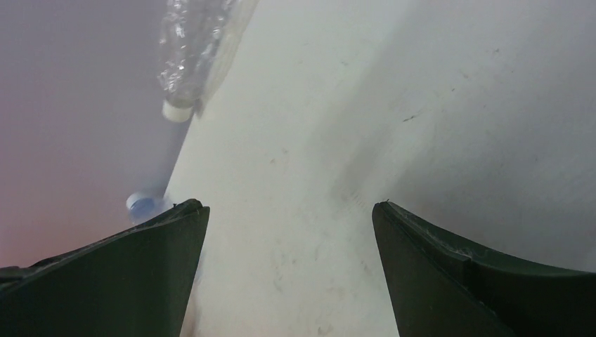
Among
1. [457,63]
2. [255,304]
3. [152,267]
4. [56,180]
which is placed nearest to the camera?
[152,267]

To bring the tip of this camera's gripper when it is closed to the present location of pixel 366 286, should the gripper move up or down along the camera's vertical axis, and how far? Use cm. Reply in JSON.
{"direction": "down", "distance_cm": 5.0}

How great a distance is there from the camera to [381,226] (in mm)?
139

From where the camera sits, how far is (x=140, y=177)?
1.392 feet

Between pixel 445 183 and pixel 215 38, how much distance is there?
274mm

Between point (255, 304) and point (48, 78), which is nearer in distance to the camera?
point (255, 304)

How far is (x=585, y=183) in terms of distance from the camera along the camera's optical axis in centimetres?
10.8

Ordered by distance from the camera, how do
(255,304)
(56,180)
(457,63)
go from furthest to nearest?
(56,180) > (255,304) > (457,63)

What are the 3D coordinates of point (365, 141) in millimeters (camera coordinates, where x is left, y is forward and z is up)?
(-42, 182, 16)

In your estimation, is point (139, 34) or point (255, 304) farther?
point (139, 34)

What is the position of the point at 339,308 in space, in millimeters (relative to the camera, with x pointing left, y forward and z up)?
(-27, 190, -88)

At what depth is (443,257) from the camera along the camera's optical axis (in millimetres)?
81

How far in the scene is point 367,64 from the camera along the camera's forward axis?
0.605 ft

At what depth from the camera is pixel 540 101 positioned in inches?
4.69

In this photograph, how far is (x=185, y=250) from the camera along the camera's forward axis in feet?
0.390

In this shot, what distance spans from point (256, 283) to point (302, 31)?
20.7 centimetres

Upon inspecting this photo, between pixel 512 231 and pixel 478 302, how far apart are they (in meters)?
0.075

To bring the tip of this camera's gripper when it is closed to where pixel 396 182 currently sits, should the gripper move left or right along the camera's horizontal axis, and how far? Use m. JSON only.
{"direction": "right", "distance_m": 0.058}

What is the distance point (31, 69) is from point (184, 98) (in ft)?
0.451

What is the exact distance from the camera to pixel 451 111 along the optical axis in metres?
0.145

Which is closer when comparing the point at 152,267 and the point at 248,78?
the point at 152,267

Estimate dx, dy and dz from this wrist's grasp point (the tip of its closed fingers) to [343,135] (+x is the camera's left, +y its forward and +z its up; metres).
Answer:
(-0.033, 0.047, 0.039)

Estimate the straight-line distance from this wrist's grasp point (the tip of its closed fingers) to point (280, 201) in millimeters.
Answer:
92

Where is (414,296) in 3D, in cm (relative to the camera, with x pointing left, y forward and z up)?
(-4.0, 10.1, -4.3)

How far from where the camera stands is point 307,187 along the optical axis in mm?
219

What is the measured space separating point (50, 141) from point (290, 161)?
286 mm
